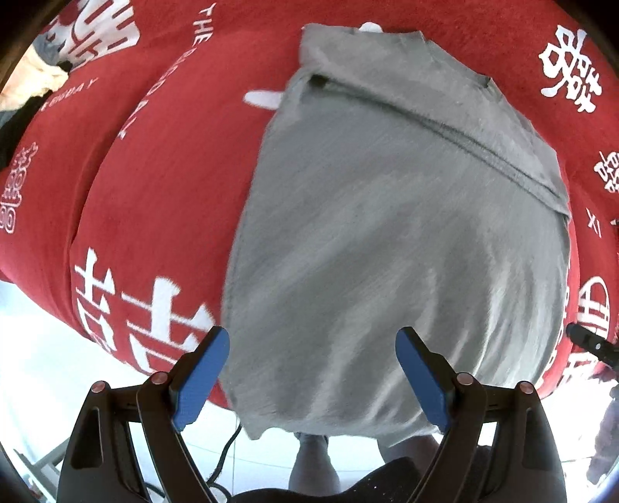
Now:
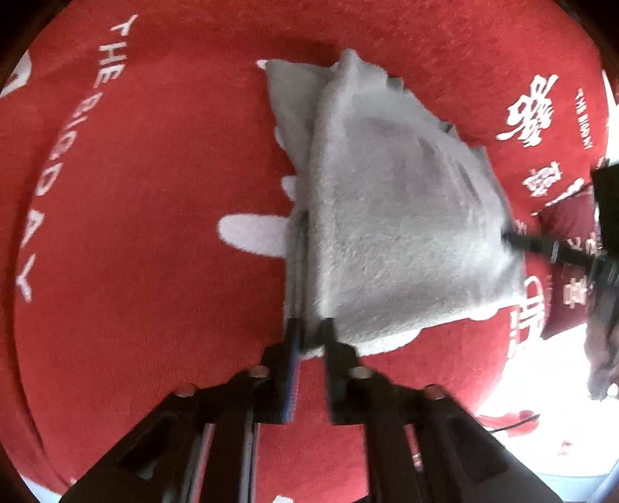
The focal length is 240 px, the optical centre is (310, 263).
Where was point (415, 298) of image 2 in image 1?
[397, 162]
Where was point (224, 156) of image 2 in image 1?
[260, 71]
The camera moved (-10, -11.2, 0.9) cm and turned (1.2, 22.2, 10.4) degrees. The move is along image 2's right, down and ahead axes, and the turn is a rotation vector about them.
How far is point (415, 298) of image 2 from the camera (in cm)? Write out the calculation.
In image 1: (397, 162)
Lens distortion: too large to triangulate
Depth ~ 17.8 cm
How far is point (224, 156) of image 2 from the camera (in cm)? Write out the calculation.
In image 1: (260, 71)
Lens distortion: too large to triangulate
Depth ~ 14.9 cm
